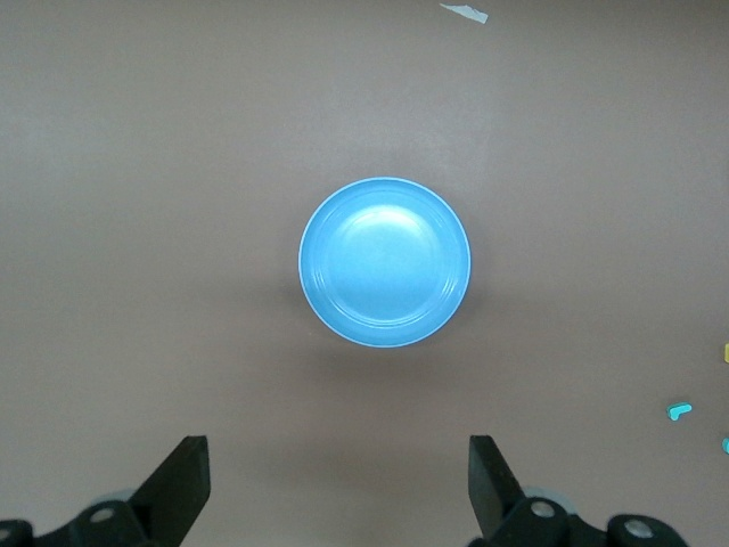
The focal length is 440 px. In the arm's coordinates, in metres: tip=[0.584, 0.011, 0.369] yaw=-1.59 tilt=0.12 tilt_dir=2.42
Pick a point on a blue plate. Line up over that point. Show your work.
Blue plate: pixel (383, 253)
Going straight down, the gripper lands at: (384, 273)
Offset right in the image ≈ 0.000 m
Offset up in the image ≈ 0.024 m
Image right, in the arm's axes = (cos(yaw), sin(yaw)) = (cos(-1.59), sin(-1.59)) = (-0.019, -1.000)
Image up, in the arm's axes = (-sin(yaw), cos(yaw)) = (1.000, -0.019)
Move = offset right * image right + offset up * image up = 0.000 * (-0.019, -1.000) + 0.024 * (1.000, -0.019) = (0.024, 0.000) m
Target = tip + move = (0.584, 0.011) + (0.024, 0.000) = (0.608, 0.011) m
Length of the move = sqrt(0.024^2 + 0.000^2) = 0.024 m
Already lined up (within 0.02 m)? 0.024 >= 0.02, so no
